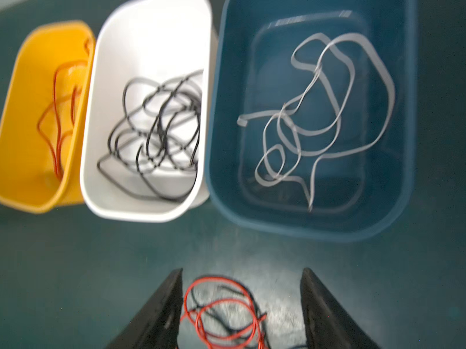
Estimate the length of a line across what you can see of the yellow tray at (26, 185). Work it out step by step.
True size ~ 25.7 cm
Opposite edges: (34, 213), (48, 24)
Apparent size = sqrt((48 - 34)**2 + (213 - 24)**2) = 190 px
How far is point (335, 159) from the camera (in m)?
0.211
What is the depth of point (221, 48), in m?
0.198
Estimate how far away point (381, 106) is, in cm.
18.2
